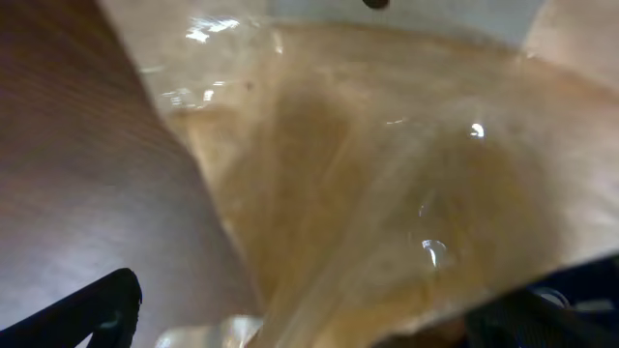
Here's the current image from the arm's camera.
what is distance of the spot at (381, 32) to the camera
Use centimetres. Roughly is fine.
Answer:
11 cm
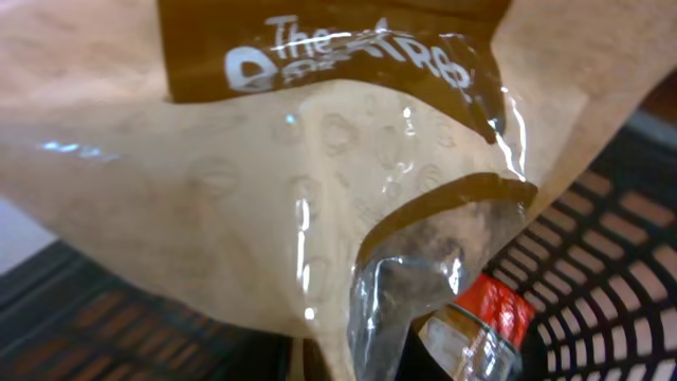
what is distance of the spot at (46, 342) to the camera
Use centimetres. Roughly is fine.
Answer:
19 cm
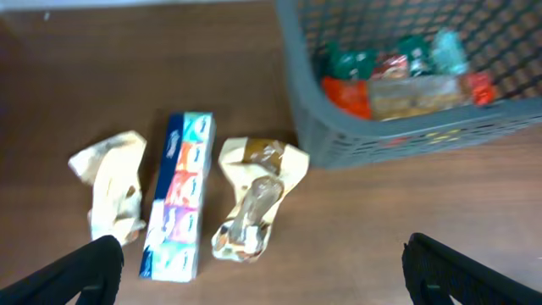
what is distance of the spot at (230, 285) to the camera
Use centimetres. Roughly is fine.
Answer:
44 cm
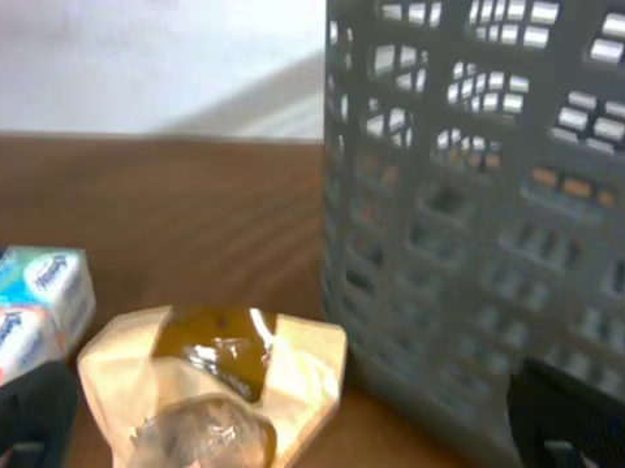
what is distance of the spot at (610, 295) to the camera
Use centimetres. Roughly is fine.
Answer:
14 cm
